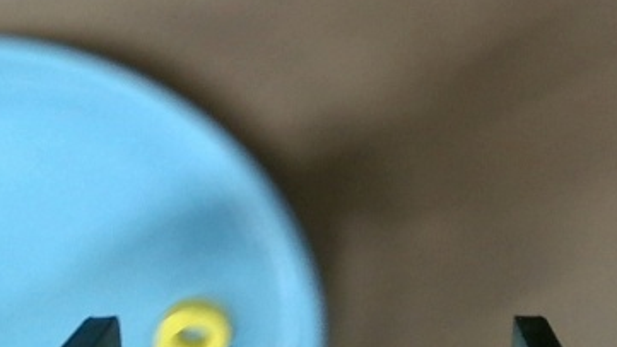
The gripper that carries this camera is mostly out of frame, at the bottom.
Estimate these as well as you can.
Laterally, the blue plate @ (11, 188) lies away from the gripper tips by 10.5 cm left.
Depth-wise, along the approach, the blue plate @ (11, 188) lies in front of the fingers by 5.5 cm.
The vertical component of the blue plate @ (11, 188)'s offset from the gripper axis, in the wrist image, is 2.2 cm up.
